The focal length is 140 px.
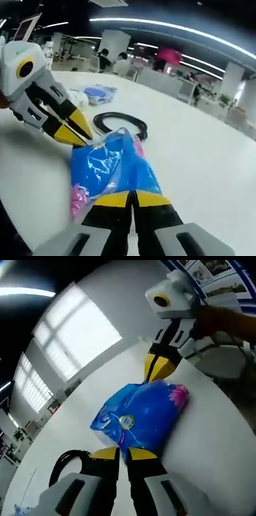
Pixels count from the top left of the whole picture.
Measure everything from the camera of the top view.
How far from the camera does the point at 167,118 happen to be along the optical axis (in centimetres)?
52.4

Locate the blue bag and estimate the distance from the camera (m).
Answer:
[110,166], 0.142 m

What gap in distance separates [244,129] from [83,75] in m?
3.170

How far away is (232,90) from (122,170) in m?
5.700

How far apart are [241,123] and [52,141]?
3324 mm

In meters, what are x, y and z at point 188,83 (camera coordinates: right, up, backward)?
(1.112, 0.821, -2.381)

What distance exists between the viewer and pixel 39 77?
17.7cm

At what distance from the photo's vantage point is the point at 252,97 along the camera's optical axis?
11.030ft

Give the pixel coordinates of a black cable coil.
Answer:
(120,122)

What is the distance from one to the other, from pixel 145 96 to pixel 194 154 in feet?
1.660

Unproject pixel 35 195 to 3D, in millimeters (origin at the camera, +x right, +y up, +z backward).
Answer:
(-109, -79, -127)

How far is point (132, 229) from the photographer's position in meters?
0.128

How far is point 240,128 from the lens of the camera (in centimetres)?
236.1

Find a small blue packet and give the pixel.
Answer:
(99, 93)

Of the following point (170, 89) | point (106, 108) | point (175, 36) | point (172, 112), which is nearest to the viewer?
point (106, 108)

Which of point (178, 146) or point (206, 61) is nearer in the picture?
point (178, 146)

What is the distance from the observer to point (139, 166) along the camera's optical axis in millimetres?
149

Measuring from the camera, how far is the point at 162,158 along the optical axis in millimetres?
275

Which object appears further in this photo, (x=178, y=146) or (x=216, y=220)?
(x=178, y=146)

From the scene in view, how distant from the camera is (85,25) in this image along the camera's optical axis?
407.3cm
